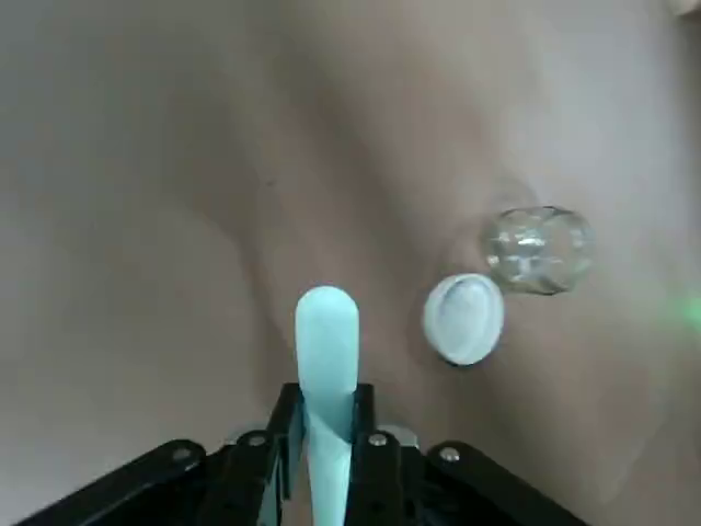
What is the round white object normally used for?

It looks like a lid, which is normally used to close a container.

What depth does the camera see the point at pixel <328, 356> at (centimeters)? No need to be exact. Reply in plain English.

In this image, the depth of the point at pixel <328, 356> is roughly 14 cm.

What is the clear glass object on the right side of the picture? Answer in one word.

Jar

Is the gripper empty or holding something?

The gripper is holding something between its fingers.

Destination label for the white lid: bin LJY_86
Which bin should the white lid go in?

The white lid should go in bin LJY_86.

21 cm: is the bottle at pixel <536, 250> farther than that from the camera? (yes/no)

Yes.

